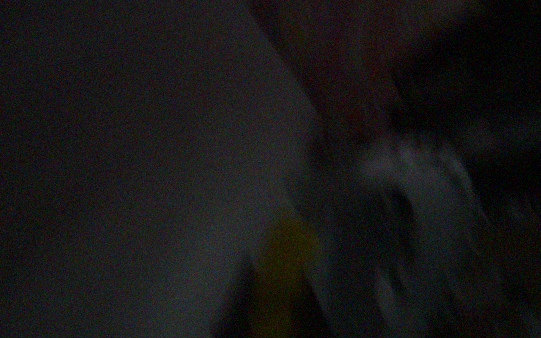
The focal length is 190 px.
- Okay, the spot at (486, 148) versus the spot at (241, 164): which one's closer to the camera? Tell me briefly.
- The spot at (486, 148) is the nearer one.
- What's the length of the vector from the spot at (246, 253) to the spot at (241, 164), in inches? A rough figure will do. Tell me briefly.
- Around 5in, point to point.
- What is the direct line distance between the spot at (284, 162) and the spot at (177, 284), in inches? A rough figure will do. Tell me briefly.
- Approximately 11in.
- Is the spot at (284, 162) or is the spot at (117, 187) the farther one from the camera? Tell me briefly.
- The farther one is the spot at (284, 162).
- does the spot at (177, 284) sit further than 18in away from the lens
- No
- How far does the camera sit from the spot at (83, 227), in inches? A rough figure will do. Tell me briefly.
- 6in from the camera.
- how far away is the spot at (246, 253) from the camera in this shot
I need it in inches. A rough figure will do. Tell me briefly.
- Looks like 11in.
